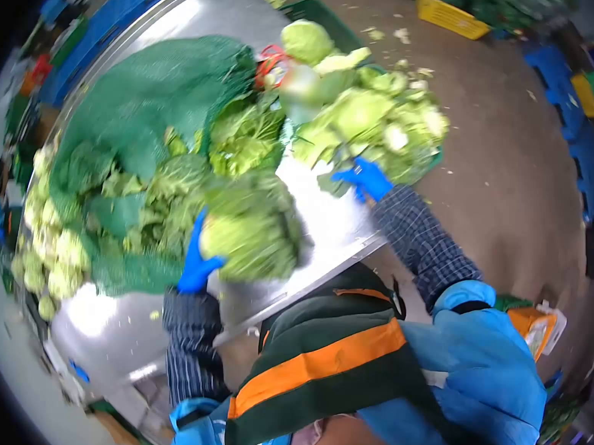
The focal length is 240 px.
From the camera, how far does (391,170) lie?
49.1cm

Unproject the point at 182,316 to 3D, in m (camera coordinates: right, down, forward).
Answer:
(-0.199, 0.156, 0.341)

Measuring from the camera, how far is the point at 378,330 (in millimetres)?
231

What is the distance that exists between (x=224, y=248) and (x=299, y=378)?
0.221 metres

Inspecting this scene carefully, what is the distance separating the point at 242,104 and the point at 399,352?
554 mm

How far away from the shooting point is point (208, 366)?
1.083 ft

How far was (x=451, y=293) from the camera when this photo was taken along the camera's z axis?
258 mm

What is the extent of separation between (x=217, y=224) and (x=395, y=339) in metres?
0.298

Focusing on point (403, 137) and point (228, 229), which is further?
point (403, 137)

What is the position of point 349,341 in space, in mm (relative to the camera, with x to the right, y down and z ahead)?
(55, 132, 231)

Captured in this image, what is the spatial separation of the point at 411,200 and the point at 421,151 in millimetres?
156

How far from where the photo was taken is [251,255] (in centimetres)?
36.7

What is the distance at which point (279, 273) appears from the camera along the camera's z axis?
0.425 m

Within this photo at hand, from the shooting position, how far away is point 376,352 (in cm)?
19.9

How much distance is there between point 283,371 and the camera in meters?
0.224

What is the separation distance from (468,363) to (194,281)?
0.403 metres

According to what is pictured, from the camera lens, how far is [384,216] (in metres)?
0.406

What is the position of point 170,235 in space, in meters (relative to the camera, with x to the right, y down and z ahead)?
(-0.296, 0.029, 0.491)

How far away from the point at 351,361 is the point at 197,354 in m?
0.275
